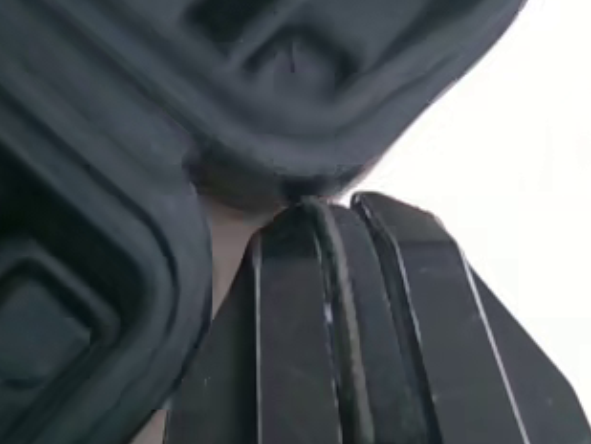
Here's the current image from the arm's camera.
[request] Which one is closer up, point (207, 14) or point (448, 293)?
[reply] Point (448, 293).
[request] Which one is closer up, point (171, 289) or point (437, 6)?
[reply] Point (171, 289).
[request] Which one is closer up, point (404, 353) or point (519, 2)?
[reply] Point (404, 353).
